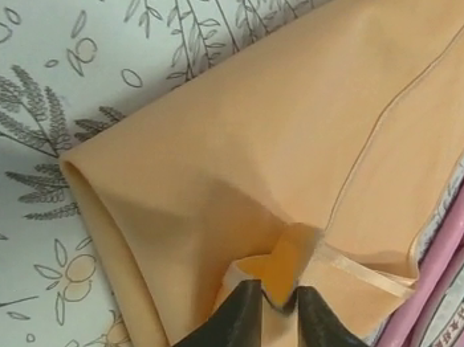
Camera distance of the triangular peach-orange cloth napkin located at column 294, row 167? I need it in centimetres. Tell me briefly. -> 21.6 centimetres.
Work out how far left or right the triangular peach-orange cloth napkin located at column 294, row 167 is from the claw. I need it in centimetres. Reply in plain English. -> 0.6 centimetres right to line up with the triangular peach-orange cloth napkin located at column 294, row 167.
